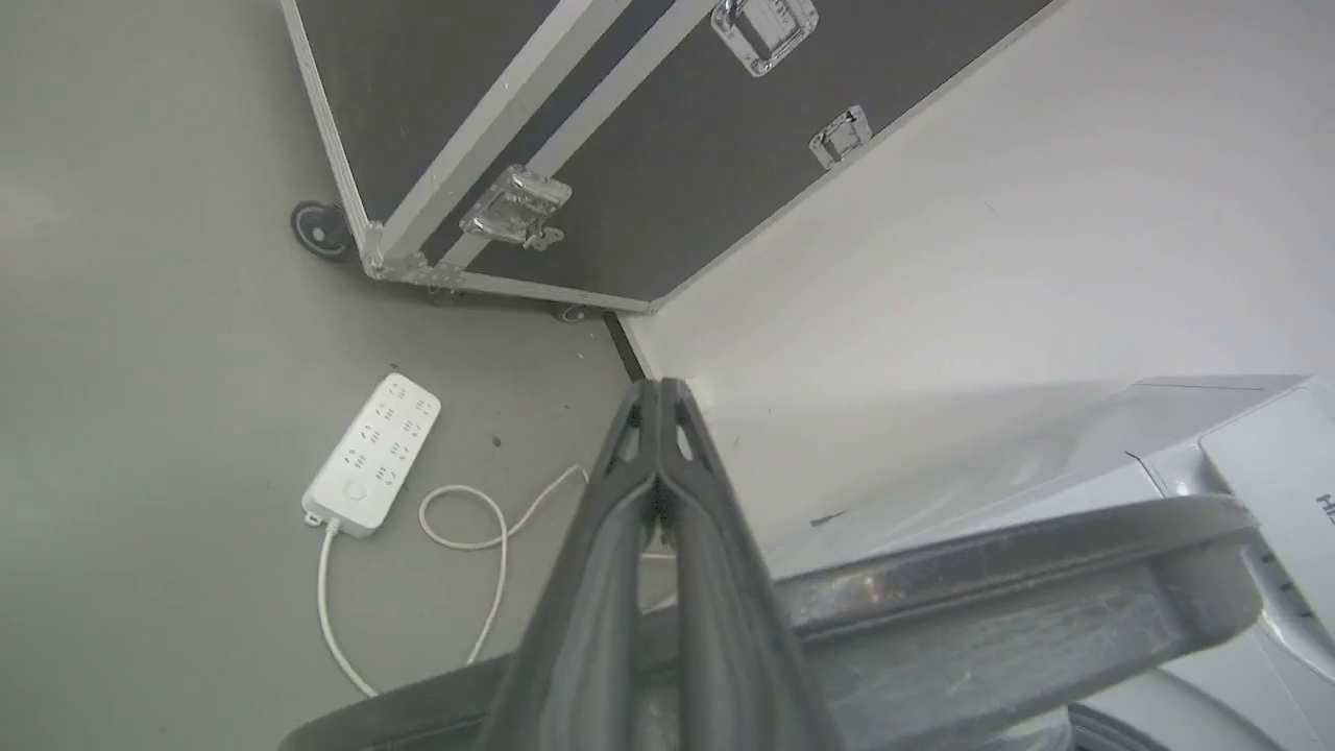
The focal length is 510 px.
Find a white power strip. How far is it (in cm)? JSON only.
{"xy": [355, 488], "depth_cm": 63.9}
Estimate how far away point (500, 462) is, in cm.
84.9
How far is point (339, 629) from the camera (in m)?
0.56
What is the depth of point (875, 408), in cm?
107.8
